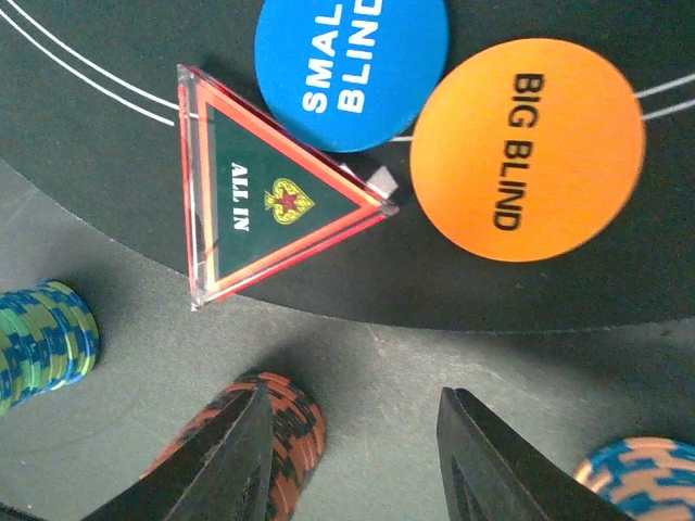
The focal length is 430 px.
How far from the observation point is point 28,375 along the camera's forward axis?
138mm

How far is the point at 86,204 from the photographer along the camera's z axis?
0.485ft

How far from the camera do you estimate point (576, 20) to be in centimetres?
8.9

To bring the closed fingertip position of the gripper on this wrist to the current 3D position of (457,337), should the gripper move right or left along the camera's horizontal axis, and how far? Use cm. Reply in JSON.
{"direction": "right", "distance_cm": 2.9}

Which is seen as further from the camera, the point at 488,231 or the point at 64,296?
the point at 64,296

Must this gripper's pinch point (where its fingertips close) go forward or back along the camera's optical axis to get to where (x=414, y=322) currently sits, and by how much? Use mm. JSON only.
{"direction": "forward", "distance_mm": 22}

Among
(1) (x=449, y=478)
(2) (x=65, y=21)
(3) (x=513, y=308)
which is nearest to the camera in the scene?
(1) (x=449, y=478)

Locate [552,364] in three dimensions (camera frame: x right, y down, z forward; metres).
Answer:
(0.055, 0.027, 0.111)

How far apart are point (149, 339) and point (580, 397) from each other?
14.1 cm

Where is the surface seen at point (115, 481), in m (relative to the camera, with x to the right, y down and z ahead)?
(-0.100, 0.096, 0.184)

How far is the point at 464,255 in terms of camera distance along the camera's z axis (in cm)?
10.9

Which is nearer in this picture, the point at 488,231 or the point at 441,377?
the point at 488,231

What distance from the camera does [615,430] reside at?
0.359 ft

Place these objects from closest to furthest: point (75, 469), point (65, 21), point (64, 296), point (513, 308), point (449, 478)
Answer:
point (449, 478), point (513, 308), point (65, 21), point (64, 296), point (75, 469)

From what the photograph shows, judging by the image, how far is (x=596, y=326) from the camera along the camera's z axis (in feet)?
0.34

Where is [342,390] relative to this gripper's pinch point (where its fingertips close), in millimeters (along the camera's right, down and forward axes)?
(-3, 7, 38)

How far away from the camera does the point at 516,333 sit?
0.361 feet

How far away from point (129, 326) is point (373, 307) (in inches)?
3.78

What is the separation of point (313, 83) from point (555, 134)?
0.06 metres

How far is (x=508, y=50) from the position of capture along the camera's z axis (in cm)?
9.1

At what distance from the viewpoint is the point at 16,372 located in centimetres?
13.3

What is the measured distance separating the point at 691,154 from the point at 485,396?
7.5 centimetres

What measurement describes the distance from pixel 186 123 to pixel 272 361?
0.08 meters

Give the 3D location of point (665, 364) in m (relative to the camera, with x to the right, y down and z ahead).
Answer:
(0.078, 0.025, 0.102)

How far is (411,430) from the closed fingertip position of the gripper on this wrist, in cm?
4.3

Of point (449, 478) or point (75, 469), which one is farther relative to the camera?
point (75, 469)

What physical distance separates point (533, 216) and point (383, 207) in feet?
0.12
